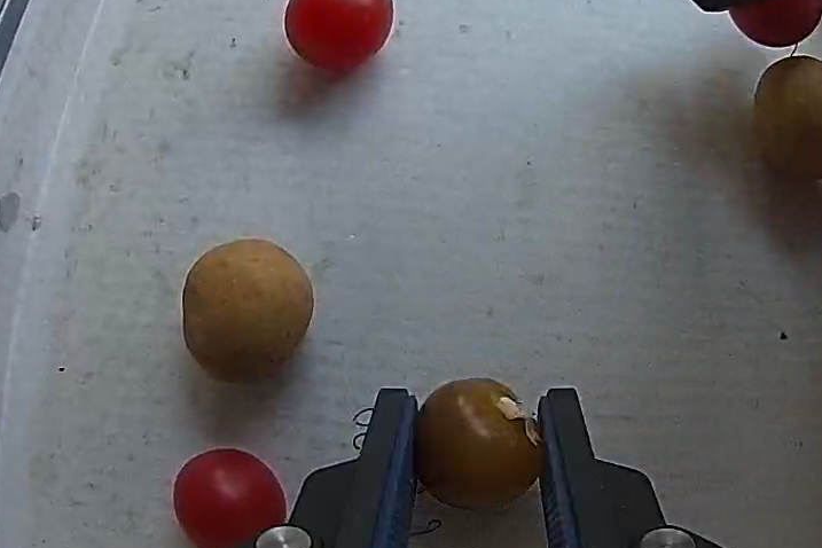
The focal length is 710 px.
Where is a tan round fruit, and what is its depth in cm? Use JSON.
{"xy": [245, 306], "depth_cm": 11.4}
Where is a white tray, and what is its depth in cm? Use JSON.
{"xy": [539, 197], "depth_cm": 14.7}
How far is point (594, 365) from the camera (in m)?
0.136
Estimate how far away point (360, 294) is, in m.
0.138
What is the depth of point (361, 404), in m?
0.131
